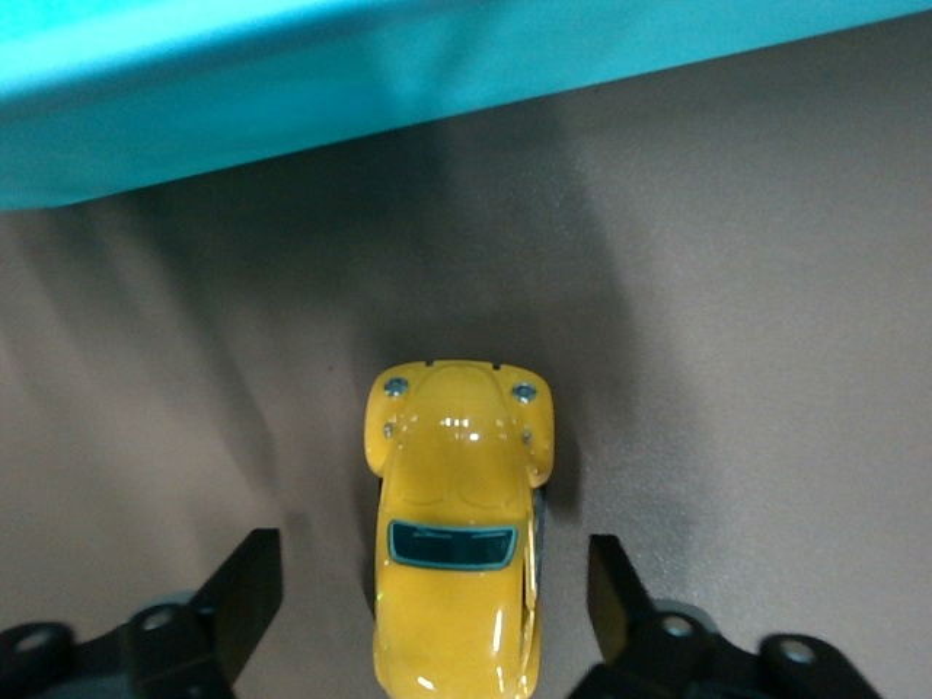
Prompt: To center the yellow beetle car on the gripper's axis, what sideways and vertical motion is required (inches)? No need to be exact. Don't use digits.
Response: right: zero inches; up: two inches

